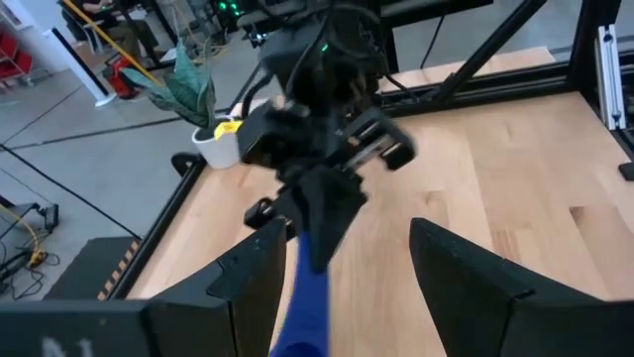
Order the surface at (590, 75) and the surface at (322, 160) by distance to the camera: which is closest?
Answer:
The surface at (322, 160)
distance from camera to the surface at (82, 267)?
Answer:
1.95 m
What's the z-distance of the surface at (69, 184) from the camera?
Answer:
2.87 m
the depth at the surface at (432, 240)?
Answer:
0.09 m
What's the range from the camera to the surface at (44, 126)?
Answer:
4.32 m
Where along the depth axis is the surface at (48, 110), counting from the camera?
Answer:
4.48 m
Say how far the surface at (44, 126) is from the surface at (82, 267).
Answer:
3.54 m
